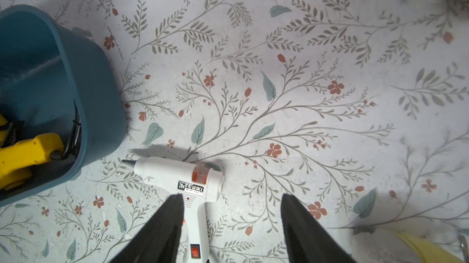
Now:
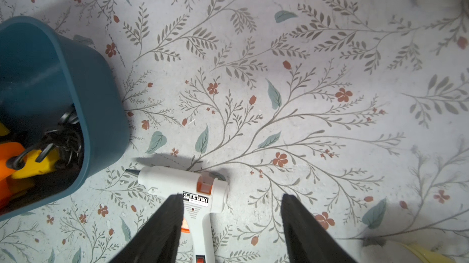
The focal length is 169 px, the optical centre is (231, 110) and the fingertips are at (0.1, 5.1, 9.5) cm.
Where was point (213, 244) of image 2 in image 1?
[207, 235]
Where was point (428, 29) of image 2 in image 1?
[415, 25]
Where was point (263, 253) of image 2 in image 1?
[257, 243]
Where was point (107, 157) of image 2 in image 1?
[103, 147]
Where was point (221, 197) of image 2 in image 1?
[216, 187]
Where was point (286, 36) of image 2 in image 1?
[281, 30]
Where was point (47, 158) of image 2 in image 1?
[42, 147]
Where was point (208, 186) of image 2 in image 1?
[204, 176]
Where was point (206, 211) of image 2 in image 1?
[201, 200]
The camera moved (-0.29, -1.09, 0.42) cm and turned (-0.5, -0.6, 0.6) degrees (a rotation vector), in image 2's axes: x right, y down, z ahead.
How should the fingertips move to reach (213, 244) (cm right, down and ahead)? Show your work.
Same point in image 1: (207, 235)
Lens distortion: small
Without the rotation = (207, 235) rotated by (0.5, 0.6, -0.6) degrees = (210, 233)
Disparity in y = 233 - 244 = -11 px
Pixels from centre = 233 - 110 = 123 px
Depth = (focal length · move down - pixels from centre · move ahead) / disparity = (169 · (-1.09) - 123 · 0.42) / (-11) = (-184.21 - 51.66) / (-11) = -235.87 / (-11) = 21.4 cm
Right of the camera ≈ -2.4 cm
Down from the camera ≈ 16.0 cm
Offset = (right, down, depth) - fingertips = (-2.4, 16.0, 21.4) - (0.1, 5.1, 9.5) = (-2.5, 10.9, 11.9) cm
Would closing now pinch that exact spot? no
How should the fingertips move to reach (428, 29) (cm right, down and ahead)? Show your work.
Same point in image 1: (415, 25)
Lens distortion: small
Without the rotation = (415, 25) rotated by (0.5, 0.6, -0.6) degrees = (419, 20)
Disparity in x = 419 - 428 = -9 px, too small to triangulate
Depth ≈ 15.9 cm
Right of the camera ≈ 18.6 cm
Down from the camera ≈ -7.1 cm
Offset = (right, down, depth) - fingertips = (18.6, -7.1, 15.9) - (0.1, 5.1, 9.5) = (18.5, -12.2, 6.4) cm
Would closing now pinch that exact spot? no
